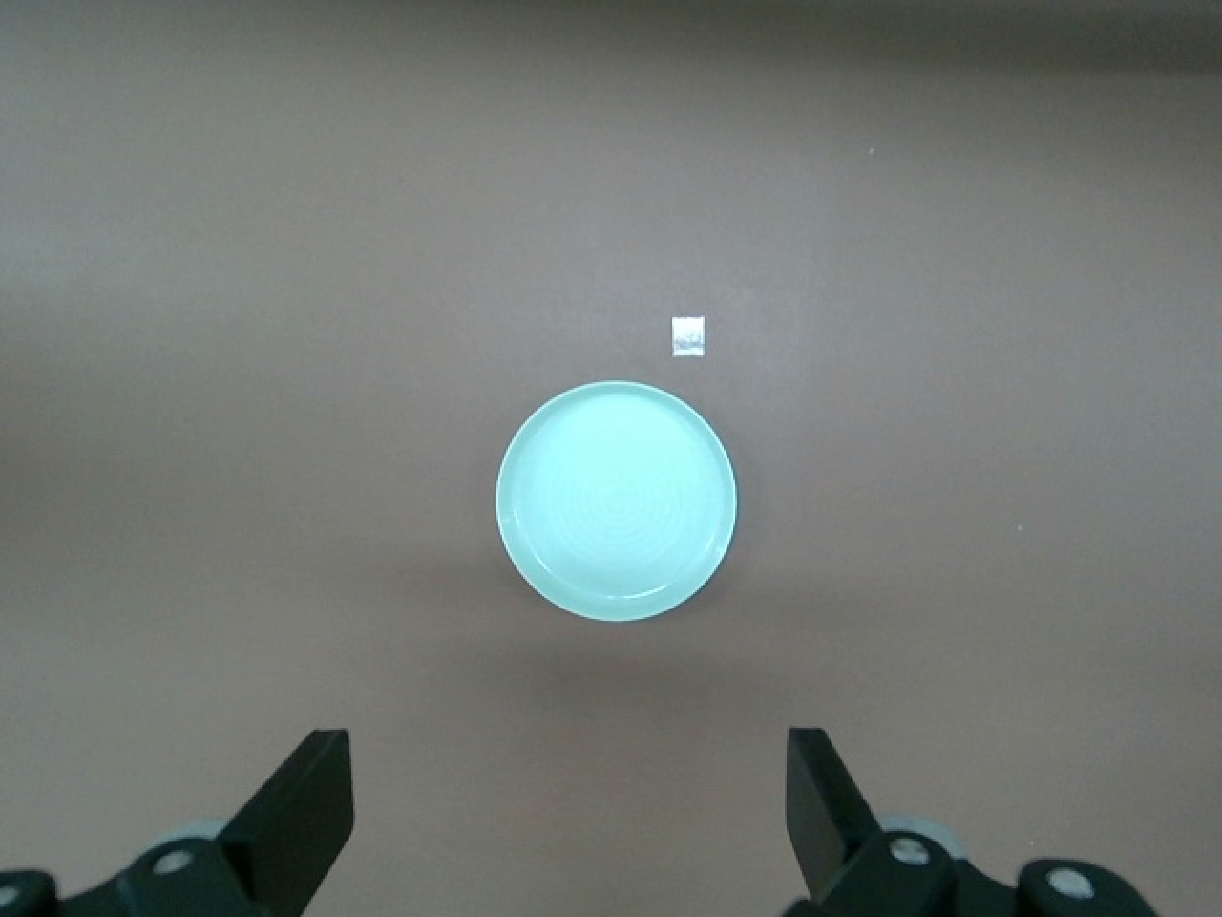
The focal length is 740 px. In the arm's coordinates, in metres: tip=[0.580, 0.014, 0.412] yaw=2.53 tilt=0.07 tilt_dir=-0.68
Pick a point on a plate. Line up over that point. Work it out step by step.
Plate: pixel (617, 495)
Spot straight below the gripper: (642, 501)
Gap right in the image: about -0.019 m
Gap up in the image: about 0.005 m
Image right, in the arm's axes = (cos(yaw), sin(yaw)) = (cos(2.53), sin(2.53)) = (-0.819, 0.574)
Image up, in the arm's axes = (-sin(yaw), cos(yaw)) = (-0.574, -0.819)
Move = gap right * image right + gap up * image up = -0.019 * (-0.819, 0.574) + 0.005 * (-0.574, -0.819) = (0.013, -0.015) m
Target = tip + move = (0.580, 0.014) + (0.013, -0.015) = (0.593, -0.001) m
Distance to move = sqrt(0.013^2 + (-0.015)^2) = 0.01985 m
Lined up already (within 0.02 m)? 0.01985 < 0.02, so yes
